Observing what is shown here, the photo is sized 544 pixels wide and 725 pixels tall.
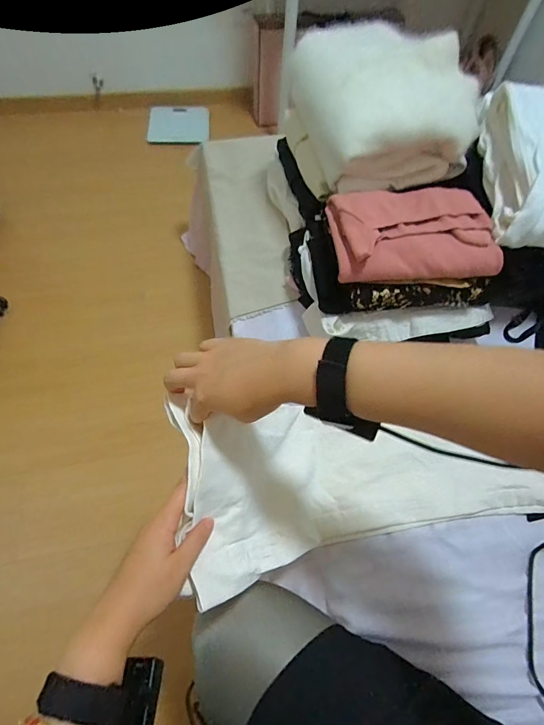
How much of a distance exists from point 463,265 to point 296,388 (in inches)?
15.26

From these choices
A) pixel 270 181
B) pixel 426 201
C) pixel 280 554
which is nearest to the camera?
pixel 280 554

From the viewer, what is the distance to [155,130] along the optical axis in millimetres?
1707

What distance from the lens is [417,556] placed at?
520 mm

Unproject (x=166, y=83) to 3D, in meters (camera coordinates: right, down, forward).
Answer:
(-0.489, -1.290, 1.777)

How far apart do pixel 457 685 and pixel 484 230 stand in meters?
0.603

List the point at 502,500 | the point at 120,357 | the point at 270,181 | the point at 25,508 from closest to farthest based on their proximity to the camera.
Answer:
the point at 502,500 < the point at 270,181 < the point at 25,508 < the point at 120,357

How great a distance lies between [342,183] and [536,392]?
0.503 m

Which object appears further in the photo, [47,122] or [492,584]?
[47,122]

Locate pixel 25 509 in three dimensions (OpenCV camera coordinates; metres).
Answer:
(-0.646, 0.386, 1.009)

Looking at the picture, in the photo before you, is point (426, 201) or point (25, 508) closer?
point (426, 201)

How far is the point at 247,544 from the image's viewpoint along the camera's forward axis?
43.4cm

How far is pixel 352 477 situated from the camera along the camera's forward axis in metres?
0.559

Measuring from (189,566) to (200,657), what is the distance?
162 millimetres

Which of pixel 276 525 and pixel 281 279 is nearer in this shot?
pixel 276 525

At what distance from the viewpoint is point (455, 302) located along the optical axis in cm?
60.6

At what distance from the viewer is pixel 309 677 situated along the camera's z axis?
470 millimetres

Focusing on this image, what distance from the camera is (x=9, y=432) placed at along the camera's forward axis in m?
1.041

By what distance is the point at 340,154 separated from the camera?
1.948 ft

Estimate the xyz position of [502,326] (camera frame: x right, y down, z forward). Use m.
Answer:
(0.413, -0.065, 0.691)

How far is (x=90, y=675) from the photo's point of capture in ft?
0.952

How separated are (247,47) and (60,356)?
1488 mm

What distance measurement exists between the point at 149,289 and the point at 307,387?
110.3 centimetres
